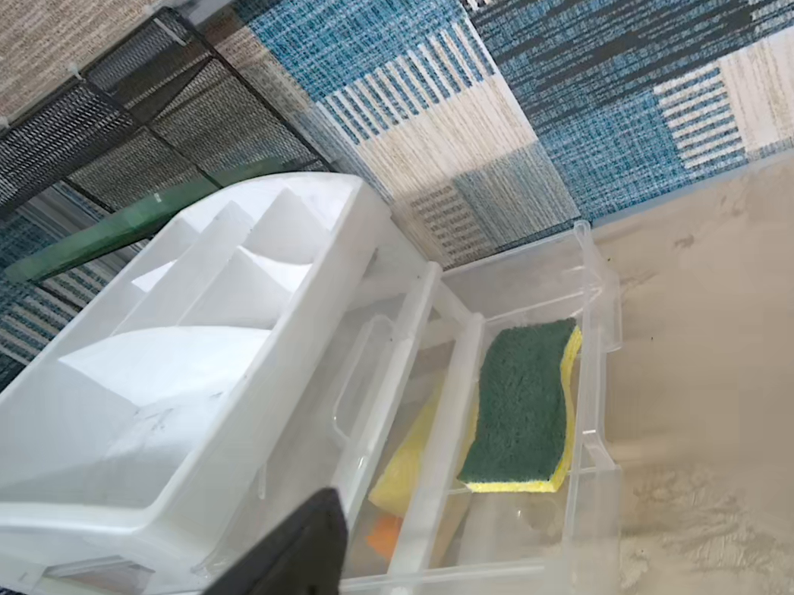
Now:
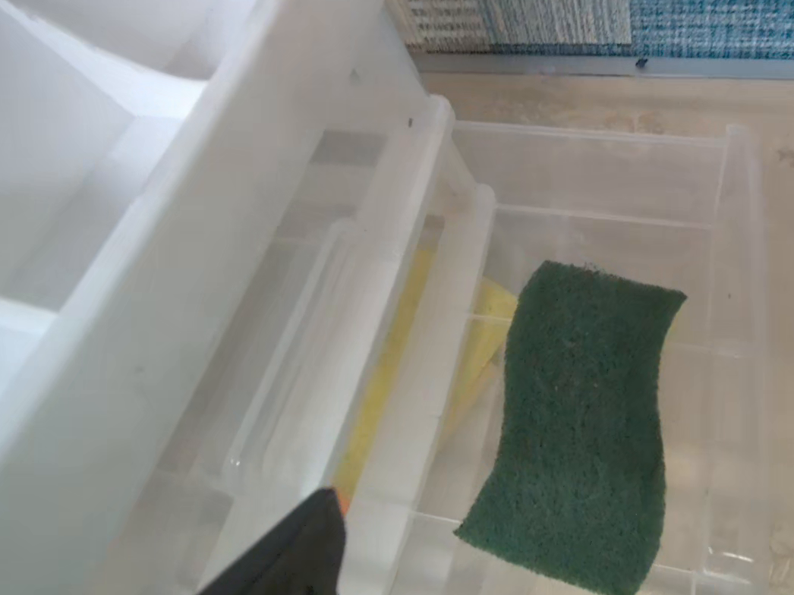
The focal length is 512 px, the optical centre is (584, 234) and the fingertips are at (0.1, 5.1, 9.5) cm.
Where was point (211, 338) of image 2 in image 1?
[313, 363]
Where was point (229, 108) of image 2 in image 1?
[321, 269]
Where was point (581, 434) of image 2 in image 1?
[519, 404]
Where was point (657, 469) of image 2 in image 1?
[560, 406]
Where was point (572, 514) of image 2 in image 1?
[516, 444]
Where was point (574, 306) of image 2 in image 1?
[515, 345]
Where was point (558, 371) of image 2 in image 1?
[506, 378]
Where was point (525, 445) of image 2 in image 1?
[491, 420]
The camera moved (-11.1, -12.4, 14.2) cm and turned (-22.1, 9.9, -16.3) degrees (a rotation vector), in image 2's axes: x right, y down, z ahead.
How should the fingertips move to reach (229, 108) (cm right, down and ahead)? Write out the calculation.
Match in image 1: (321, 269)
Lens distortion: small, but non-square pixels can throw off triangulation
Depth by eye ~ 12.5 cm
Right of the camera ~ -8.7 cm
Down from the camera ~ -2.9 cm
Offset = (right, down, depth) - fingertips = (-8.7, -2.9, 12.5) - (0.1, 5.1, 9.5) = (-8.8, -8.0, 3.0) cm
Is that point where the fingertips would close? no
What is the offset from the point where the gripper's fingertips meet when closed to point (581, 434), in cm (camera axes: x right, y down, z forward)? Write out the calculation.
Match in image 1: (519, 404)
Lens distortion: small
Corrected for the turn = (519, 404) rotated by (22.1, -9.9, 16.3) degrees = (413, 168)
Parallax in y = 168 - 434 = -266 px
Pixels from centre = 168 - 234 = -66 px
Depth = (focal length * move down - pixels from centre * move ahead) / parallax = (512 * (-12.4) - (-66) * 14.2) / (-266) = (-6348.8 - (-937.2)) / (-266) = -5411.6 / (-266) = 20.3 cm
Right of the camera ~ -0.1 cm
Down from the camera ~ 7.4 cm
Offset = (right, down, depth) - fingertips = (-0.1, 7.4, 20.3) - (0.1, 5.1, 9.5) = (-0.2, 2.3, 10.8) cm
Is that point where the fingertips would close? no
